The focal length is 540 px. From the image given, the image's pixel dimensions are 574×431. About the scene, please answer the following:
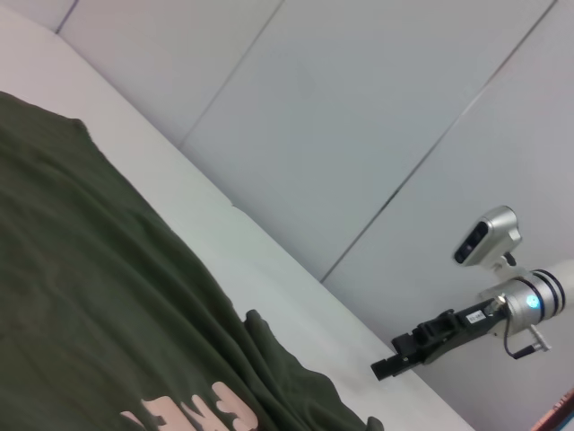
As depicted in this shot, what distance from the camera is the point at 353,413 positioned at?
547mm

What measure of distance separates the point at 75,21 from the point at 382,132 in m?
0.679

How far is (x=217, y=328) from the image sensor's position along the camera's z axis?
470 millimetres

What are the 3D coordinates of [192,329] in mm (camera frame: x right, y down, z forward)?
(-74, 92, 458)

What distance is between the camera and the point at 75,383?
1.057 ft

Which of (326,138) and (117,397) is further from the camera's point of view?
(326,138)

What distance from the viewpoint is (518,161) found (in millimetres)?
824

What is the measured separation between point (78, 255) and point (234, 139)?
0.583m

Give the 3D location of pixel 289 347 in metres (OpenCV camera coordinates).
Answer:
(0.009, 0.139, 0.587)

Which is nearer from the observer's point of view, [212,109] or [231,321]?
[231,321]

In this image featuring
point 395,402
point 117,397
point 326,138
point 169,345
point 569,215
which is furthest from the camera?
point 326,138

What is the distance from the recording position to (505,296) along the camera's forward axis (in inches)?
24.96

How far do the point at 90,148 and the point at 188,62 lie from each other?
410 mm

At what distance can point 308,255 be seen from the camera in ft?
3.084

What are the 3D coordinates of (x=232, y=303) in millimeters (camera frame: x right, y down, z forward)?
(-52, 91, 585)

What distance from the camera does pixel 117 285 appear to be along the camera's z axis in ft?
1.477

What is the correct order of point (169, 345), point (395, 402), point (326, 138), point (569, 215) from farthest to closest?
point (326, 138) → point (569, 215) → point (395, 402) → point (169, 345)

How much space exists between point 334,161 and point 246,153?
16.8 centimetres

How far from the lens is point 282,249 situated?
3.028 feet

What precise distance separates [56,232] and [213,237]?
0.288 meters

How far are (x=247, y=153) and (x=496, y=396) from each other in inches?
22.24

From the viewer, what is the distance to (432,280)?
865 millimetres

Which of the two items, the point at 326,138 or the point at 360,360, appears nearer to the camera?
the point at 360,360
